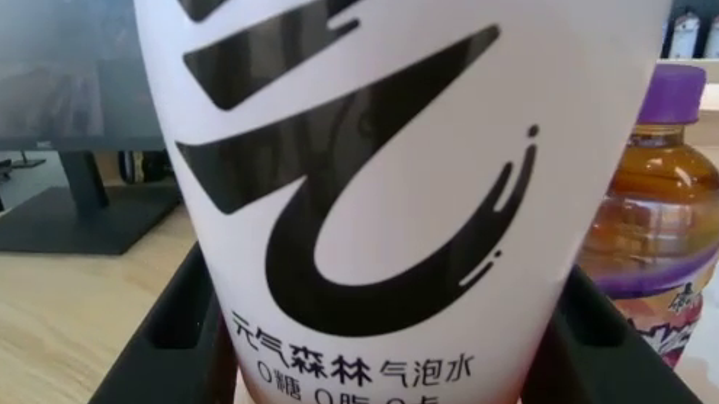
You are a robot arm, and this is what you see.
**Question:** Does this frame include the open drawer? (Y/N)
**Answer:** N

**Question:** How far into the scene is the purple-capped tea bottle, counting from the camera (centimeters)? Answer in a sentence. Not visible? Then just say "can't see it".
**Answer:** Its depth is about 17.1 centimeters.

